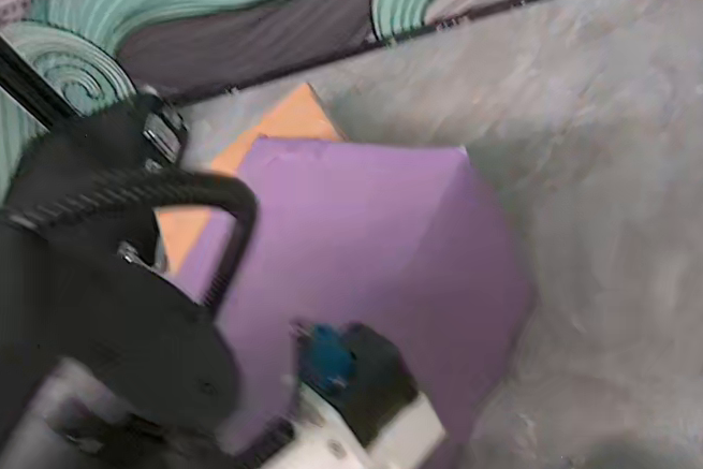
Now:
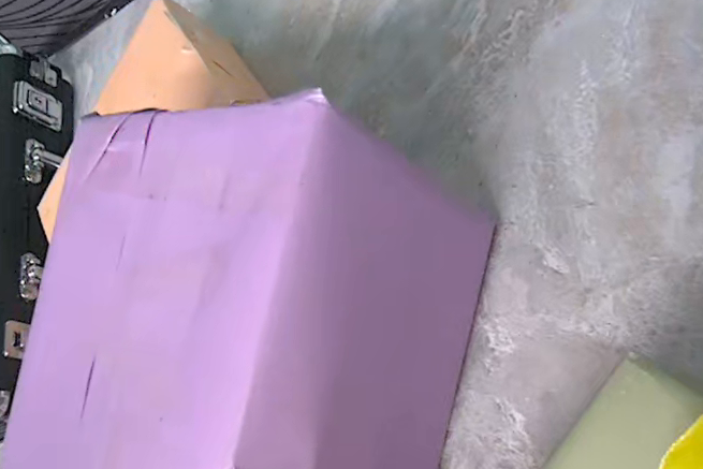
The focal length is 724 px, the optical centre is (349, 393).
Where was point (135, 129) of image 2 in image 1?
[308, 148]
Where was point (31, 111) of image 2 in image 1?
[157, 139]
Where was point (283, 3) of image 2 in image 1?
[392, 115]
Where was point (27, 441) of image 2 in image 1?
hidden
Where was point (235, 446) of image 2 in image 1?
hidden
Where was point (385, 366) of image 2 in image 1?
[450, 351]
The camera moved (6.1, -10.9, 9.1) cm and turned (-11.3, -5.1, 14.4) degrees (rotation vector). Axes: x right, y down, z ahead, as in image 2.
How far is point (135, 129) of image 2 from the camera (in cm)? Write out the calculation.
Match in image 1: (308, 148)
Lens distortion: small, but non-square pixels can throw off triangulation
Depth: about 31.5 cm
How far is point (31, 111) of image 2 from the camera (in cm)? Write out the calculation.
Match in image 1: (157, 139)
Lens distortion: small, but non-square pixels can throw off triangulation
Depth: about 60.9 cm
